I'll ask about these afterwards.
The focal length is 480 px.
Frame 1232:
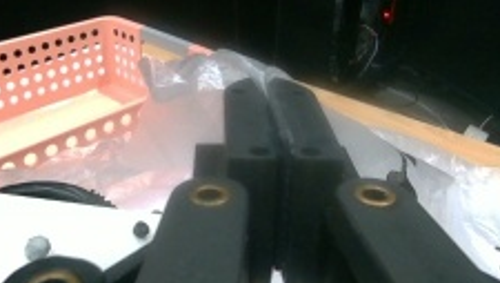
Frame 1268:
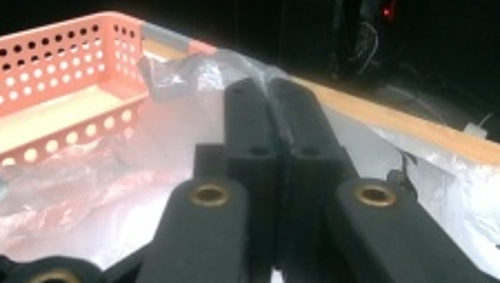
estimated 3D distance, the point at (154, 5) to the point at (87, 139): 134.6 cm
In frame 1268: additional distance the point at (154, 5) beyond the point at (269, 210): 150.5 cm
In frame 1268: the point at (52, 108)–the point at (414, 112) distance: 159.3 cm
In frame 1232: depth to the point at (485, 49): 177.4 cm
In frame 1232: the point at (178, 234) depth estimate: 6.3 cm
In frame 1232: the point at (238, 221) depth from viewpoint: 6.6 cm
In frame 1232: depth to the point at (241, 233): 6.4 cm
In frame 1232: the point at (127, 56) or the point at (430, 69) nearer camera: The point at (127, 56)
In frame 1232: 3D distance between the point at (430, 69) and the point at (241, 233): 209.4 cm
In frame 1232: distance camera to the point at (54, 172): 32.0 cm
